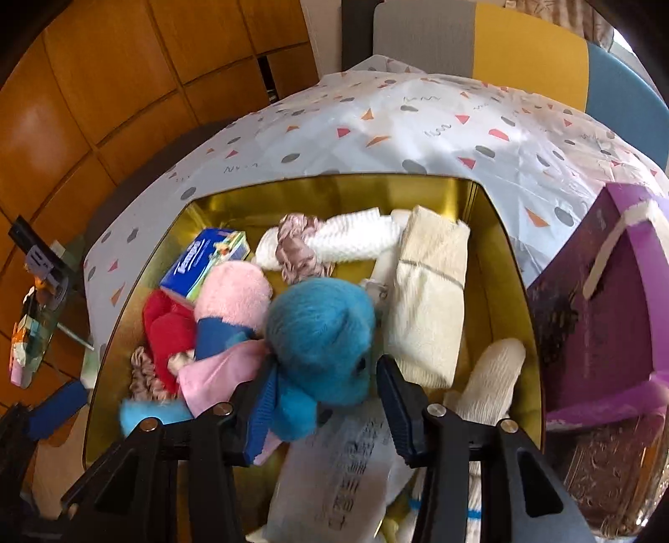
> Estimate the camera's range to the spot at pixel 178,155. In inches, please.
20.4 inches
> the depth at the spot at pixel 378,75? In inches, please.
21.8 inches
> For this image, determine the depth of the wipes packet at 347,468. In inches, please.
4.0 inches
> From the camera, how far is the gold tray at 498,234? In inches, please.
5.5 inches
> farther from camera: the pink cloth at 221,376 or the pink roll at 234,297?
The pink roll
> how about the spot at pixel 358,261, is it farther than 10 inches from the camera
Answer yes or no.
No
